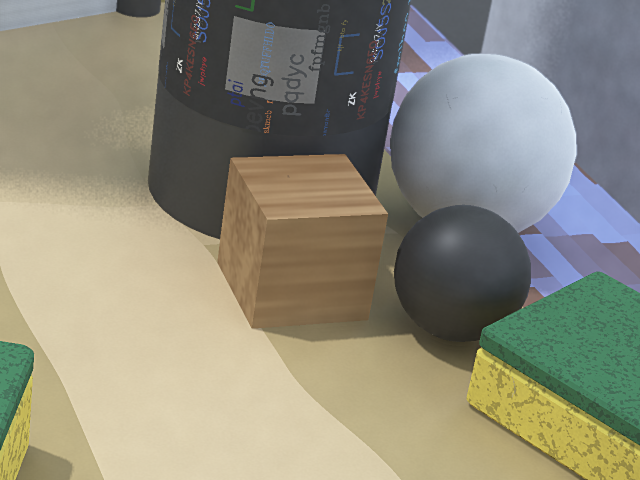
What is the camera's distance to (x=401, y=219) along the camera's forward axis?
52.0 centimetres

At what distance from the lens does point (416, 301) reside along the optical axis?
443 mm

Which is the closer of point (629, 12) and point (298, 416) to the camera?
point (298, 416)

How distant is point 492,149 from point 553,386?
96mm

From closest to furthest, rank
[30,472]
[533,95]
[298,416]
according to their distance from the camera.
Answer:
[30,472] < [298,416] < [533,95]

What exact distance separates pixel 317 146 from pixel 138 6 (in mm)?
186

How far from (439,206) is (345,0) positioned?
0.08 metres

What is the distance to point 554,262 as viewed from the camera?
0.51 m

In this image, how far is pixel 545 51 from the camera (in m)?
1.10

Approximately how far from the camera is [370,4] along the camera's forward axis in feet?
1.50

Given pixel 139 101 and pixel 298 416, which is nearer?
pixel 298 416

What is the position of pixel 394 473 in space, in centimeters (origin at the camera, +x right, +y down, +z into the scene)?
(1.9, 6.0, 40.2)

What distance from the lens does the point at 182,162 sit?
0.49 m

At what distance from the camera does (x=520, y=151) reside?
0.48 meters

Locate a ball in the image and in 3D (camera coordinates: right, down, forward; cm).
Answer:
[461,272], at (3.9, 0.9, 43.5)

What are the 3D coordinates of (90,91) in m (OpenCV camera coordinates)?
(-0.084, -0.054, 0.570)

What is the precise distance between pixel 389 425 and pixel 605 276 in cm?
8.3

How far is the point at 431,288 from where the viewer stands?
0.44m
